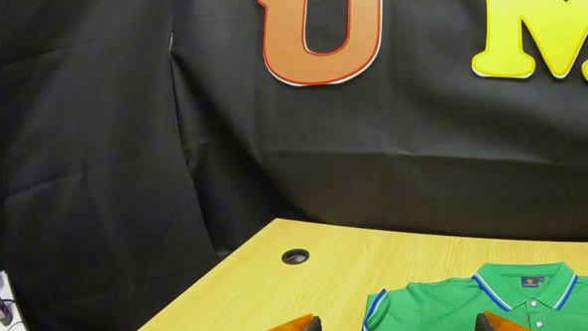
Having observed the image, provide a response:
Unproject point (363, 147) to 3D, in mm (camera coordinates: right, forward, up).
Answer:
(132, 602, 41)

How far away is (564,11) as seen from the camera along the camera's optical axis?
0.333m

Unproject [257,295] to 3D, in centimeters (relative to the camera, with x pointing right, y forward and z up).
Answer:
(-7.4, 48.6, -23.6)

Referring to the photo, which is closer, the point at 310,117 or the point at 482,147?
the point at 482,147

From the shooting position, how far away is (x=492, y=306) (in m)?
0.333

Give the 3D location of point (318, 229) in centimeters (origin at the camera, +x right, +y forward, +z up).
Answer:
(5.1, 67.8, -15.7)

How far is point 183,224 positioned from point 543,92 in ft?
2.813

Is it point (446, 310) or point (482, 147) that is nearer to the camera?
point (446, 310)

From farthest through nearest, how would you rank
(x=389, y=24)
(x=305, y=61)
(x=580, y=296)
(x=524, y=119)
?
(x=305, y=61) → (x=389, y=24) → (x=524, y=119) → (x=580, y=296)

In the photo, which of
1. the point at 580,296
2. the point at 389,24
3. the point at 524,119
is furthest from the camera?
the point at 389,24

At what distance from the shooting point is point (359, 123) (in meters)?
0.596

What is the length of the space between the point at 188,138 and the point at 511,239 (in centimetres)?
78.3

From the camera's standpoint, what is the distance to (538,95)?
40.1 centimetres

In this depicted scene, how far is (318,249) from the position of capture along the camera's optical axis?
600 millimetres

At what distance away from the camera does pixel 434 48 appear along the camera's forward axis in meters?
0.488

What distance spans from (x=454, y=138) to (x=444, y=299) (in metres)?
0.315

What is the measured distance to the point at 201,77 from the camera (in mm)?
731

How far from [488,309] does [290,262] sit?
361 millimetres

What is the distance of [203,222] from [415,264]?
0.565 meters

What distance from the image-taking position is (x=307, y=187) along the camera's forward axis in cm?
69.8

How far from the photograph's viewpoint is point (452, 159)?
0.511m

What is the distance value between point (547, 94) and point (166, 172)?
2.732 feet

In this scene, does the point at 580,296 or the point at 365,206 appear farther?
the point at 365,206
